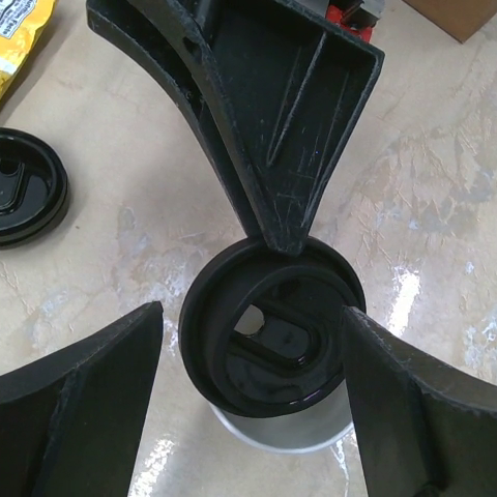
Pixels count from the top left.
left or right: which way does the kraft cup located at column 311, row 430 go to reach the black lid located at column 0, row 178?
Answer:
left
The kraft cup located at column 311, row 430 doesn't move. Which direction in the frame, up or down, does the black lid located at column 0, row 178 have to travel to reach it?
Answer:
down
